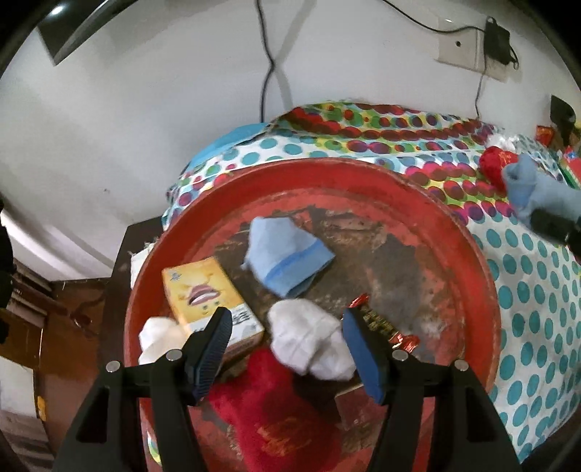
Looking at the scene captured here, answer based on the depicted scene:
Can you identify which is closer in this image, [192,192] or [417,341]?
[417,341]

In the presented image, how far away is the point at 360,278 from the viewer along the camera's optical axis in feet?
0.609

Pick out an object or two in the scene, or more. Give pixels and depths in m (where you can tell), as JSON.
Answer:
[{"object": "yellow box", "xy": [207, 294], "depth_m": 0.165}, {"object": "red candy wrapper", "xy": [381, 323], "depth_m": 0.139}, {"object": "light blue sock", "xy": [287, 251], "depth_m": 0.172}, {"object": "socket plate", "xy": [461, 44]}, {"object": "red sock", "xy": [269, 407], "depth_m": 0.111}, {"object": "white sock", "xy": [309, 338], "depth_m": 0.133}]

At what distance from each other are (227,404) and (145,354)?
76 mm

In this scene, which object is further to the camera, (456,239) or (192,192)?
(192,192)

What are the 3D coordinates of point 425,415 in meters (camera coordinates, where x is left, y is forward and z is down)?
(-0.110, 0.113, 0.130)

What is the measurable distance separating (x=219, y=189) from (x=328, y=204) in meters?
0.119

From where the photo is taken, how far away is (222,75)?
245mm

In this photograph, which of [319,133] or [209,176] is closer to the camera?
[209,176]

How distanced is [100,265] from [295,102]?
3.740ft

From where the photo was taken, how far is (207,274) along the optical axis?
18.1 centimetres

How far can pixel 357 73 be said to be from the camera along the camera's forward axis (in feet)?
0.789

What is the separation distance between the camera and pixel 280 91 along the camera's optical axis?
275 millimetres

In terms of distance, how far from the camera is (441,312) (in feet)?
0.498

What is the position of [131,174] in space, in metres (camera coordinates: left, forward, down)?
(0.352, 0.394, -0.174)

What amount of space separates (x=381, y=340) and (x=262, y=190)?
20.6 centimetres

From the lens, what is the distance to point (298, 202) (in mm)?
240

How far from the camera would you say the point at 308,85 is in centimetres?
26.7
